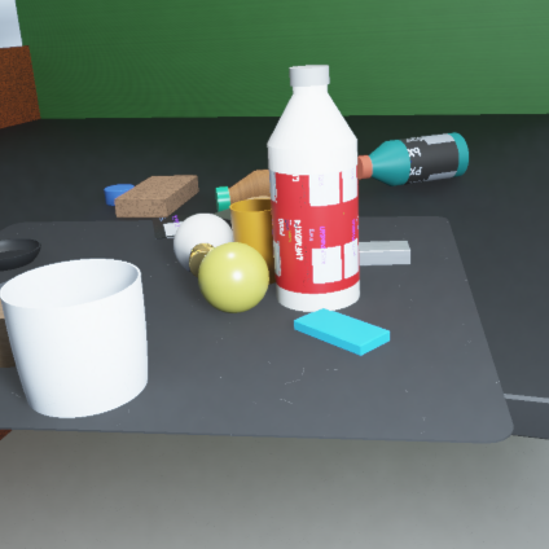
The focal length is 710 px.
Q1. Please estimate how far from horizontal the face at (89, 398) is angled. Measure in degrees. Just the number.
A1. 84

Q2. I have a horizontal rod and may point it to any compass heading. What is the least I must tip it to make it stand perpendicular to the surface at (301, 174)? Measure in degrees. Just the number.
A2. 1

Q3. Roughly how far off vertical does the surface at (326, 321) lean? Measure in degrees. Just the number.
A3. 90

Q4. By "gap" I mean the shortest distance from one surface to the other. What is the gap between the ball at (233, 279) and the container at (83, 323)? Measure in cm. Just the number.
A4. 7.6

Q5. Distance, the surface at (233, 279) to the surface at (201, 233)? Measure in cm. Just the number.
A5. 10.0

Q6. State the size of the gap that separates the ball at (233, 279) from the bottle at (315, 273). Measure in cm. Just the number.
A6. 0.9

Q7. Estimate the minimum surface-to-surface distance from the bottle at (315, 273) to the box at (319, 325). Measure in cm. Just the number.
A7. 1.1

